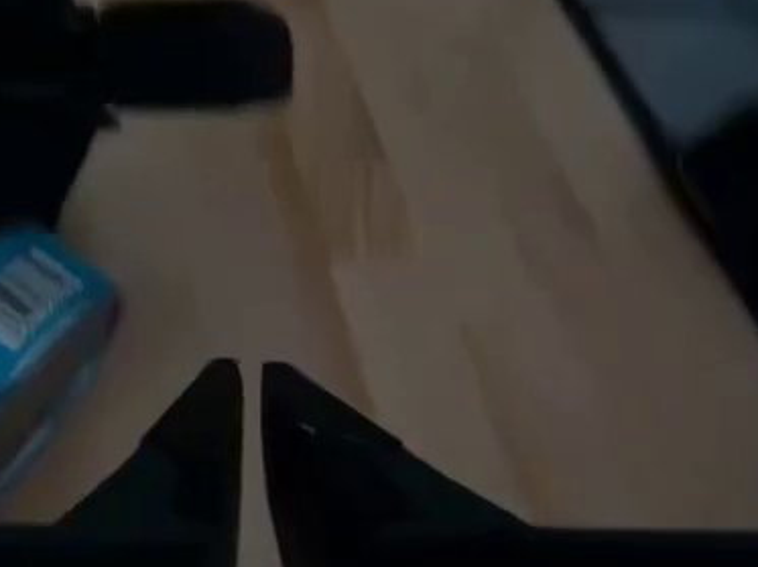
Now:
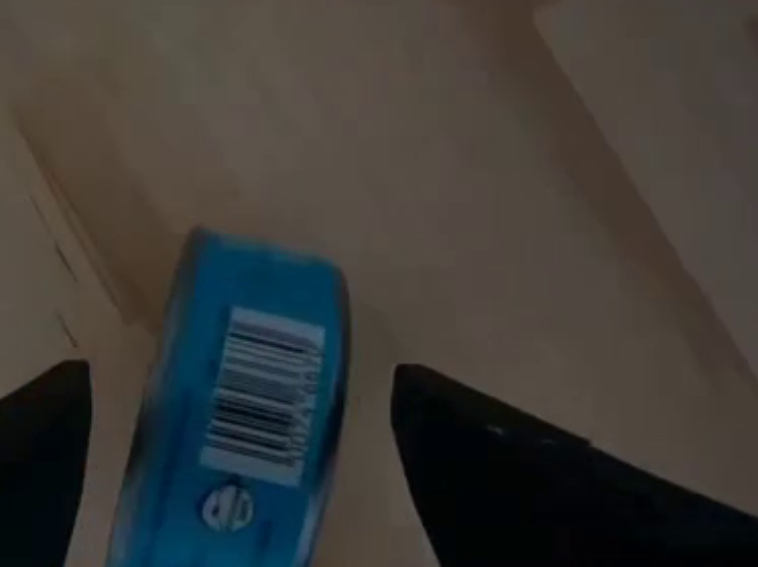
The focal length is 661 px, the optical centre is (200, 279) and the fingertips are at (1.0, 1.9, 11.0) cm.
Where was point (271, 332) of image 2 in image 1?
[48, 266]
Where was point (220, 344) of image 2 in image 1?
[10, 258]
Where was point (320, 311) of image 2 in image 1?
[81, 273]
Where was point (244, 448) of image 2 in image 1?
out of view
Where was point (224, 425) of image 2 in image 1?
out of view
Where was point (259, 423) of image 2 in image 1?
[10, 302]
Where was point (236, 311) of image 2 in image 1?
[33, 249]
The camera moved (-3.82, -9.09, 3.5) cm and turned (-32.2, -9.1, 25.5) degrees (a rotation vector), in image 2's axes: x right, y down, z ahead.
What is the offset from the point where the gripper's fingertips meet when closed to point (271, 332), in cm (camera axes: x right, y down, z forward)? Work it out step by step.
In image 1: (48, 266)
Lens distortion: small
With the camera's turn undone = (48, 266) rotated by (32.2, 9.1, -25.5) degrees = (59, -77)
Shift in y = -77 - 332 = -409 px
Pixels from centre = -77 - 279 = -356 px
Depth = (focal length · move down - pixels from centre · move ahead) / shift = (661 · (-9.09) - (-356) · 3.5) / (-409) = (-6008.49 - (-1246)) / (-409) = -4762.49 / (-409) = 11.6 cm
Right of the camera = (x - centre x) · depth / focal length = (271 - 200) · 11.6 / 661 = 1.2 cm
Down from the camera = (y - centre y) · depth / focal length = (332 - 279) · 11.6 / 661 = 0.9 cm
Offset = (right, down, depth) - fingertips = (1.2, 0.9, 11.6) - (1.0, 1.9, 11.0) = (0.2, -1.0, 0.6) cm
Between the fingers? maybe
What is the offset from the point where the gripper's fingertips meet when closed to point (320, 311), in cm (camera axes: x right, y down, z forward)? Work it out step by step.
In image 1: (81, 273)
Lens distortion: small
With the camera's turn undone = (81, 273) rotated by (32.2, 9.1, -25.5) degrees = (95, -87)
Shift in y = -87 - 311 = -398 px
Pixels from centre = -87 - 279 = -366 px
Depth = (focal length · move down - pixels from centre · move ahead) / shift = (661 · (-9.09) - (-366) · 3.5) / (-398) = (-6008.49 - (-1281)) / (-398) = -4727.49 / (-398) = 11.9 cm
Right of the camera = (x - centre x) · depth / focal length = (320 - 200) · 11.9 / 661 = 2.2 cm
Down from the camera = (y - centre y) · depth / focal length = (311 - 279) · 11.9 / 661 = 0.6 cm
Offset = (right, down, depth) - fingertips = (2.2, 0.6, 11.9) - (1.0, 1.9, 11.0) = (1.2, -1.3, 0.9) cm
Between the fingers? maybe
